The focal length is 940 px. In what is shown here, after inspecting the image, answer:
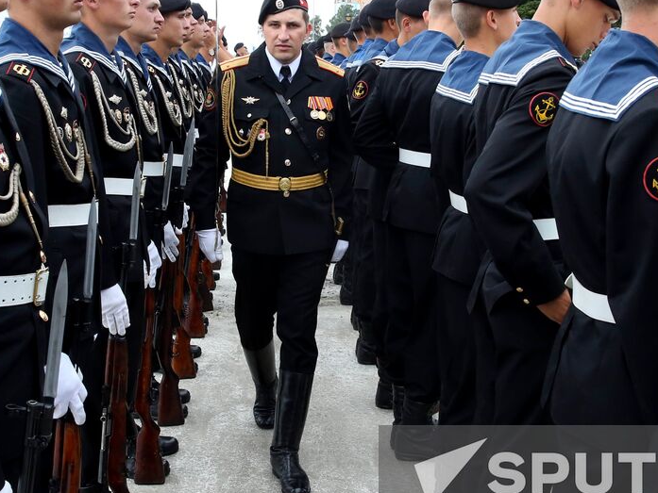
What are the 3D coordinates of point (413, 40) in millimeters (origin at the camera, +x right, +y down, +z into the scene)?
(491, -1211, 5413)

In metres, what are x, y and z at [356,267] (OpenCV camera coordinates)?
(0.20, 0.15, 6.84)

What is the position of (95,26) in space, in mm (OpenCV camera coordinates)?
(-1199, -1130, 4749)

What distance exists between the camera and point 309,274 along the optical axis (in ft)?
15.4

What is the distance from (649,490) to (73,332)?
1.99 meters

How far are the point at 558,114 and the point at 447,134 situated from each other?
61.5 inches

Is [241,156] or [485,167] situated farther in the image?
[241,156]

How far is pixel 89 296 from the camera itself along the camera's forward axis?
10.8ft

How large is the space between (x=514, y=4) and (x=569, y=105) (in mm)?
2006

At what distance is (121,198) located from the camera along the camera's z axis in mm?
4204

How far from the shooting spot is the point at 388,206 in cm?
513

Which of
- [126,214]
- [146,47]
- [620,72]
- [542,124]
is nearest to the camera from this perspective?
[620,72]

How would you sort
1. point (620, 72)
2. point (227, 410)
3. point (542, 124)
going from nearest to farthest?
point (620, 72), point (542, 124), point (227, 410)

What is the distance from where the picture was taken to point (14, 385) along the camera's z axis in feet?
8.37

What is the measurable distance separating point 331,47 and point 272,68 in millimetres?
12737

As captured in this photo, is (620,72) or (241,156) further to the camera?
(241,156)

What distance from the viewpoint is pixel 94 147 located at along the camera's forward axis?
363cm

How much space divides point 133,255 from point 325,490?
1452 millimetres

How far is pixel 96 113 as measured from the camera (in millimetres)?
4150

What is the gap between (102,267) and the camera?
3.63 meters

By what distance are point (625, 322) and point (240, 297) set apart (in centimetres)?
290

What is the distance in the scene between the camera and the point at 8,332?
2518 millimetres

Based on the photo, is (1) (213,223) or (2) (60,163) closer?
(2) (60,163)
